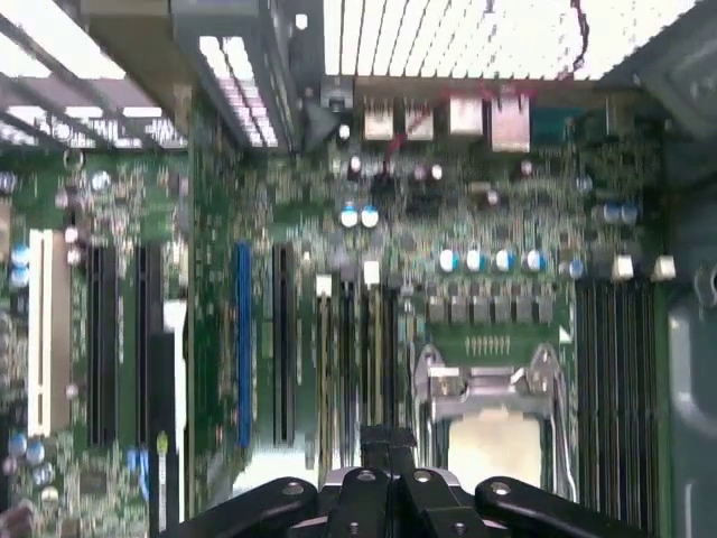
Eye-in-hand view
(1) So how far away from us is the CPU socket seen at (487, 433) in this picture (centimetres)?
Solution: Estimated at 20.3cm.
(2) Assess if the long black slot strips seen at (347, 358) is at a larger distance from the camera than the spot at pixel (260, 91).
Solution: Yes.
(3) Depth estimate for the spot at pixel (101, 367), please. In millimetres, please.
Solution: 194mm.
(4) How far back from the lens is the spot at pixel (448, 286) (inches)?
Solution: Roughly 8.3in from the viewpoint.
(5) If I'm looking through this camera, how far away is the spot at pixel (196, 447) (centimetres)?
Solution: About 13.6cm.
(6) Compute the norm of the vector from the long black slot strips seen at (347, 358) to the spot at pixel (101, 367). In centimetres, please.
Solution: I'd say 10.9cm.
